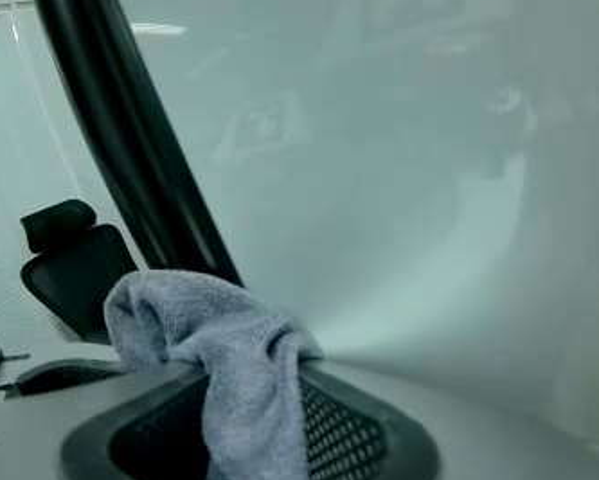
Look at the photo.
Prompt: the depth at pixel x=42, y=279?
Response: Approx. 28.0 in

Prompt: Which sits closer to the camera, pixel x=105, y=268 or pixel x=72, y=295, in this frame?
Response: Pixel x=72, y=295

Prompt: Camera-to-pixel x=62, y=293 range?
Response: Approx. 30.0 in

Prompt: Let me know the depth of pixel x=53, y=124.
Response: Approx. 34.1 in

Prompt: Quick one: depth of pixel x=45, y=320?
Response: Approx. 32.4 in

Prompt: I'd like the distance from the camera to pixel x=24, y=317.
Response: Approx. 29.3 in

